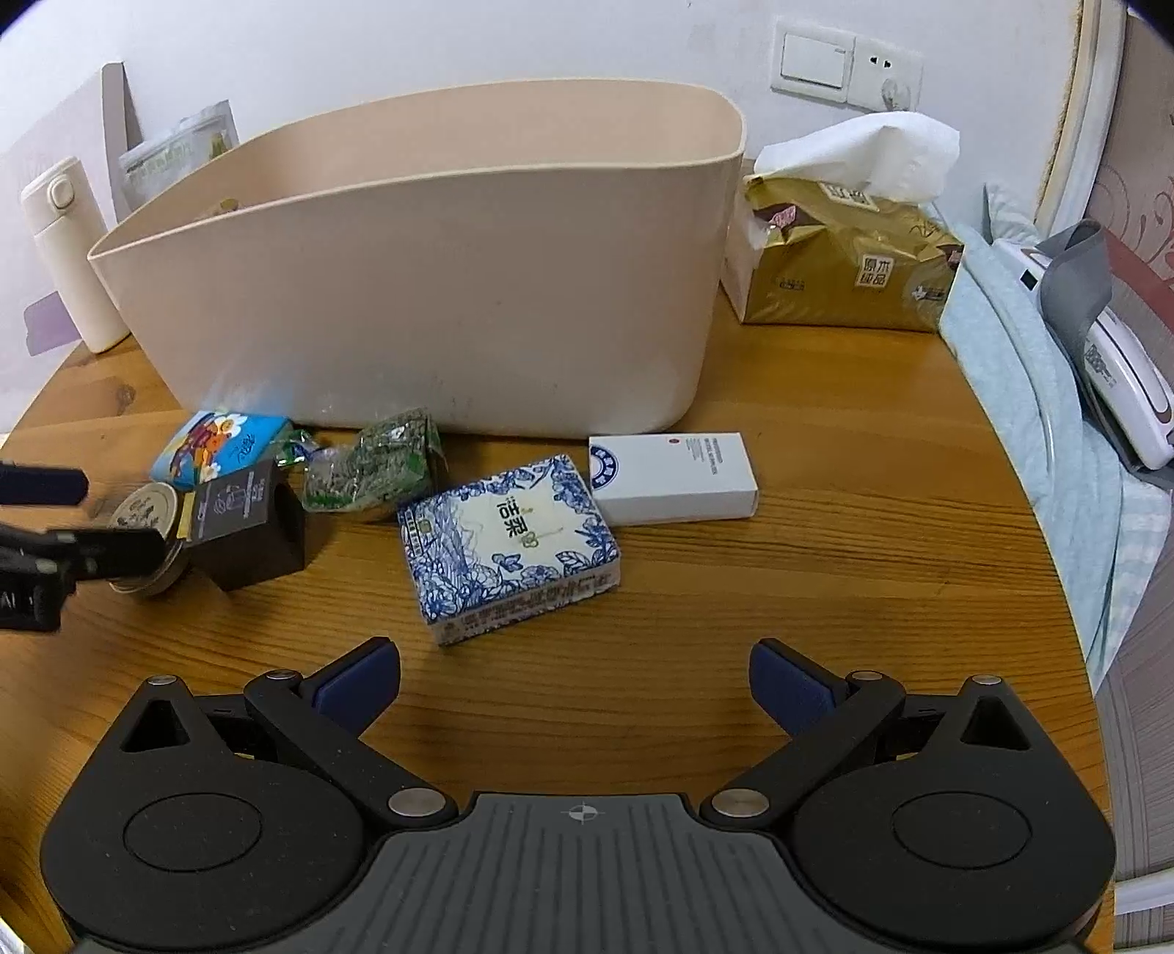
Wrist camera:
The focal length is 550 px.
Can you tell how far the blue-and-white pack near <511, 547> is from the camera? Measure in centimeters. around 16.8 cm
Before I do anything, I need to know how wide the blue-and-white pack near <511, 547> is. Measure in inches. around 2.5 in
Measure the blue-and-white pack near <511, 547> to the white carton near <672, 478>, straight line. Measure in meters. around 0.064 m
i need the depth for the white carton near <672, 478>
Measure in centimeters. around 19.3 cm
